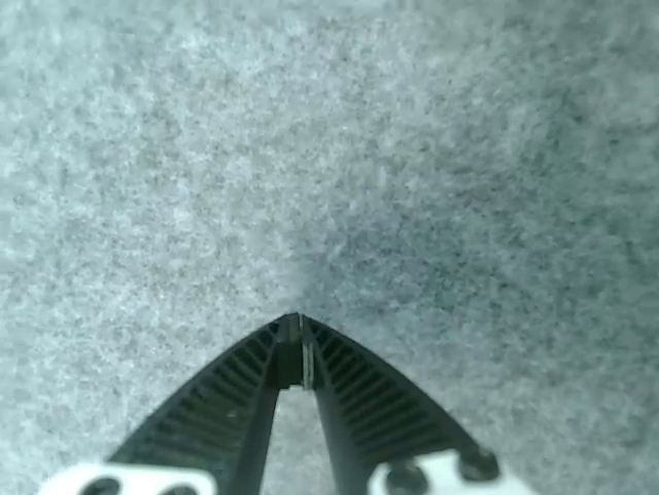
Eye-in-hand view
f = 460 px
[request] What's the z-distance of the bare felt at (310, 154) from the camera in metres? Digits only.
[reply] 0.118
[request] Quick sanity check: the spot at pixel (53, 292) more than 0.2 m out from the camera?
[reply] No
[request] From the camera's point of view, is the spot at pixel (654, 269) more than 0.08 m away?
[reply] Yes
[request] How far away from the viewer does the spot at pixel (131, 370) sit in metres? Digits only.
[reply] 0.137
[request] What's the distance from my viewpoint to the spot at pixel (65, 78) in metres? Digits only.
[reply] 0.121
